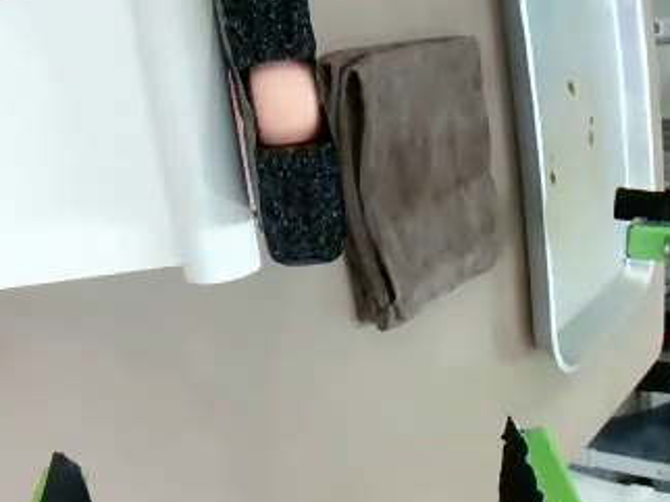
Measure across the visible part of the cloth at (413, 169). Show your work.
Real size ≈ 16.2 cm
Edges: (396, 45), (432, 299)
Apparent size = √((432 - 396)² + (299 - 45)²) = 257 px
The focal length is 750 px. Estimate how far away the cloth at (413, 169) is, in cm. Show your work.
Depth = focal length · real size / apparent size = 750 · 16.2 / 257 = 47.3 cm
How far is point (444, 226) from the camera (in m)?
0.496
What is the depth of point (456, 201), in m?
0.506
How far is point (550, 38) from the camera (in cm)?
61.6
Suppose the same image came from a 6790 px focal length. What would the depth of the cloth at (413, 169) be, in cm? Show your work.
Depth = focal length · real size / apparent size = 6790 · 16.2 / 257 = 428.0 cm
